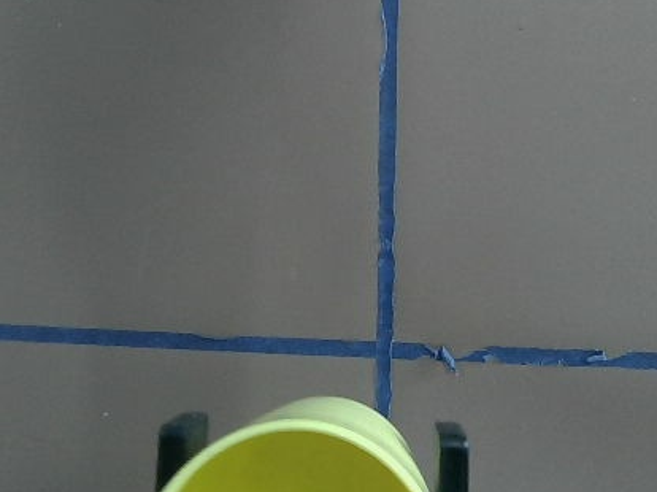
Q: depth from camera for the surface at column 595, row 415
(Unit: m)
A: 0.417m.
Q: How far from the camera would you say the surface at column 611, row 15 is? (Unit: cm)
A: 39.4cm.
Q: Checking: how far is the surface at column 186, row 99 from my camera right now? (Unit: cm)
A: 43.1cm.
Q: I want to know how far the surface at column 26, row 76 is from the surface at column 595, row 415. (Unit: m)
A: 0.387m.
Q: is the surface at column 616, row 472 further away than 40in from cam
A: Nope.
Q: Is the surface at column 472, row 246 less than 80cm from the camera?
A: Yep.
